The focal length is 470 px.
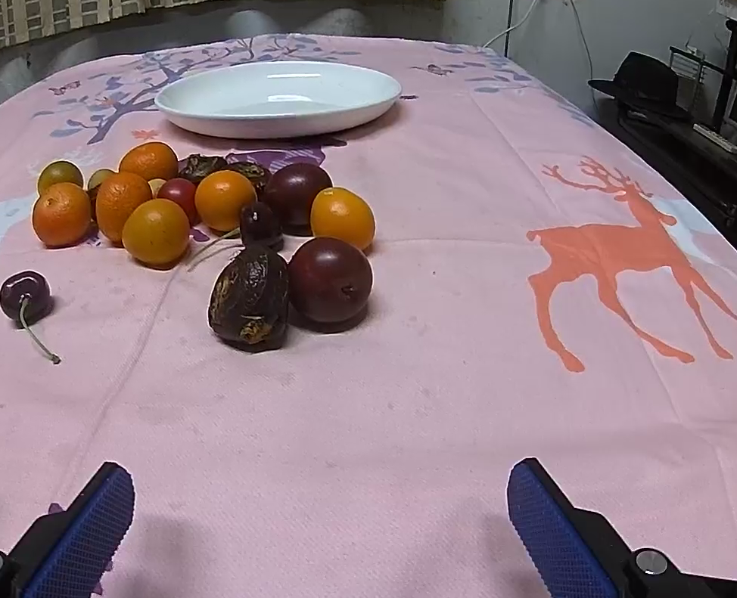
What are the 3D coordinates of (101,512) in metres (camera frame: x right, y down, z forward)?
(-0.058, 0.046, 0.082)

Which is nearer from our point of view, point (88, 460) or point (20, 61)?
point (88, 460)

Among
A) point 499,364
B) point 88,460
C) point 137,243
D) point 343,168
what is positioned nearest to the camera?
point 88,460

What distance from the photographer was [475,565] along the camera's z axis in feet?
0.401

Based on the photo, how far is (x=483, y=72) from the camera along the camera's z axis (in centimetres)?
63.2

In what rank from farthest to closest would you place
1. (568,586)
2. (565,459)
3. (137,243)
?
1. (137,243)
2. (565,459)
3. (568,586)

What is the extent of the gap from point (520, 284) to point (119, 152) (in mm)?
368

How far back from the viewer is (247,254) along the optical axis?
0.198 meters

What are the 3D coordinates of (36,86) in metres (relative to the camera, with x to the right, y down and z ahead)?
(-0.604, -0.418, 0.643)

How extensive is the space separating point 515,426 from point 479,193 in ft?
0.658

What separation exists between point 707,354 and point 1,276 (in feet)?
1.403

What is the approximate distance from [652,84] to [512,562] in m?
1.363

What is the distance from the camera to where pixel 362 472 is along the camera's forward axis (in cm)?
14.9

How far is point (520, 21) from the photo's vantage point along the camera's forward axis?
3.803ft

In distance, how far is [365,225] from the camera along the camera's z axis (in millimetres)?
245

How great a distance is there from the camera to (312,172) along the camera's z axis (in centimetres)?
26.6

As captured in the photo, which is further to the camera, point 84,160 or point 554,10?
point 554,10

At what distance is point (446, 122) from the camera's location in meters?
0.446

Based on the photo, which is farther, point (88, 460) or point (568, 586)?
point (88, 460)

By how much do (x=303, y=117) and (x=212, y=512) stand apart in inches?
12.34

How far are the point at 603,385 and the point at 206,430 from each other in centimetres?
16.9

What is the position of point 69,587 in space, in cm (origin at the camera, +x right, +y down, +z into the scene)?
(-5.5, 5.4, 6.2)

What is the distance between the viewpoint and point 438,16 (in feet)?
3.793
